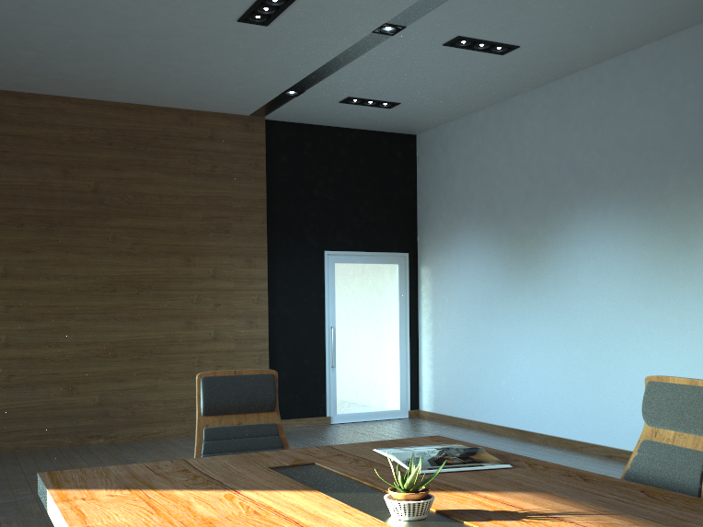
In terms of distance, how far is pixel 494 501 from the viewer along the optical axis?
2.46 metres

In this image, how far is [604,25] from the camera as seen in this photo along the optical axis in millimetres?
6827

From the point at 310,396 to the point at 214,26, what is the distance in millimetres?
4804

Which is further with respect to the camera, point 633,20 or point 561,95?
point 561,95

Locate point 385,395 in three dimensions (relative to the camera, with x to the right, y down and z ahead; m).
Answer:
(0.44, 1.72, 10.46)

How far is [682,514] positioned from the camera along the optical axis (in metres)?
2.27

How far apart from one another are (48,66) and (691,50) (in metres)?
5.71

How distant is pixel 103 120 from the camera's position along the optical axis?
9010 mm

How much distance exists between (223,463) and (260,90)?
609 centimetres

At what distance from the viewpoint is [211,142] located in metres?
9.53

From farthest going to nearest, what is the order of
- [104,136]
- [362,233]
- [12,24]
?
[362,233] → [104,136] → [12,24]

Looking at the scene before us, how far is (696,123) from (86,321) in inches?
247

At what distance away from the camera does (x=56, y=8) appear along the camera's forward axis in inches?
252

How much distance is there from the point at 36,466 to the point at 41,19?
12.8 ft

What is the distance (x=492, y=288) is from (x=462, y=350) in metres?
0.97

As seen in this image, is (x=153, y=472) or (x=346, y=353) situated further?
(x=346, y=353)

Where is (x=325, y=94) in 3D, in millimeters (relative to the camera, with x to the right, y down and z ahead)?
(-276, -1785, 8848)

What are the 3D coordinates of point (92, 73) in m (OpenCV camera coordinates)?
(-2.48, -1.81, 8.03)

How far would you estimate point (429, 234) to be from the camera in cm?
1052

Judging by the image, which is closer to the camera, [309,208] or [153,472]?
[153,472]

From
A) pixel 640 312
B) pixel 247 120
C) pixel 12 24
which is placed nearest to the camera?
pixel 12 24

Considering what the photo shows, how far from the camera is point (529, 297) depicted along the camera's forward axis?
8.65 m

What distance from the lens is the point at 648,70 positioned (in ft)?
23.9
